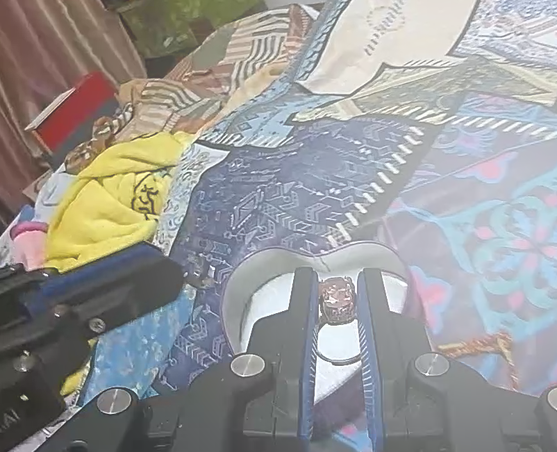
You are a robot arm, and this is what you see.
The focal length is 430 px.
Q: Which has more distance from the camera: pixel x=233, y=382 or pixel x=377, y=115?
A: pixel x=377, y=115
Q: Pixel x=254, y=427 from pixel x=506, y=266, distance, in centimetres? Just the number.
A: 18.4
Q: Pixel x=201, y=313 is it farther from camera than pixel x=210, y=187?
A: no
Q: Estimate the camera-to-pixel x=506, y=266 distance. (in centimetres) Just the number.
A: 20.5
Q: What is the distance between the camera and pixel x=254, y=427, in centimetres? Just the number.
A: 7.1
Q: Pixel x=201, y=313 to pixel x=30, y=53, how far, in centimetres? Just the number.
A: 176.5
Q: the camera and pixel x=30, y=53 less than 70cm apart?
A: no
